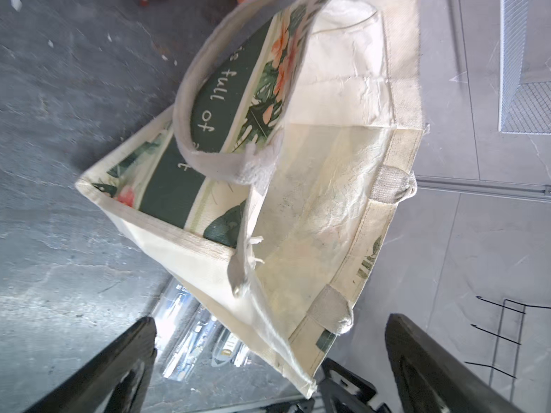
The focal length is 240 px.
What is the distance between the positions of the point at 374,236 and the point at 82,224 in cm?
33.1

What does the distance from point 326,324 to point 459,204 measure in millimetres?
813

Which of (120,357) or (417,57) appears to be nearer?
(120,357)

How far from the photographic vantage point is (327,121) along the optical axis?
0.306m

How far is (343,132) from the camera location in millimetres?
300

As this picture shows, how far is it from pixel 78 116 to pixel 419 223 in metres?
0.950

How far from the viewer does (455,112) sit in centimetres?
58.6

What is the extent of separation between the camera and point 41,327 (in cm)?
25.5

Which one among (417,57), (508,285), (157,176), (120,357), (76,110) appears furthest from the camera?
(508,285)

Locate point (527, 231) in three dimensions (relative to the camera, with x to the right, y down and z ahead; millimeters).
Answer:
(711, 64, 680)

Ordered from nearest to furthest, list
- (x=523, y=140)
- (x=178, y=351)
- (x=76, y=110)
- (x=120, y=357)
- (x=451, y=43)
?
(x=120, y=357) → (x=76, y=110) → (x=178, y=351) → (x=451, y=43) → (x=523, y=140)

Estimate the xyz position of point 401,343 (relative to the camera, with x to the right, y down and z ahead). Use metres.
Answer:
(0.044, 0.045, 0.085)

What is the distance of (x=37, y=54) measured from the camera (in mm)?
222

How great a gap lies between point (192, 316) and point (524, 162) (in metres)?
0.887

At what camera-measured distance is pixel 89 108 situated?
254 mm

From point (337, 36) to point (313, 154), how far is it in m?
0.129

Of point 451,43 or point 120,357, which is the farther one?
point 451,43

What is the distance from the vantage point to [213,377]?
0.420 m

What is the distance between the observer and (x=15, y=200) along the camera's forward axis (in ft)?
0.746

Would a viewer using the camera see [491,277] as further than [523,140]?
Yes

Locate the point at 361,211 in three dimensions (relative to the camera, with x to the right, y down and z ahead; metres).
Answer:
(0.101, 0.005, 0.280)

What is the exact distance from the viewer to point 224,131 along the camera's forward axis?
0.177 metres

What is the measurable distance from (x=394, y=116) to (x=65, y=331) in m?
0.436
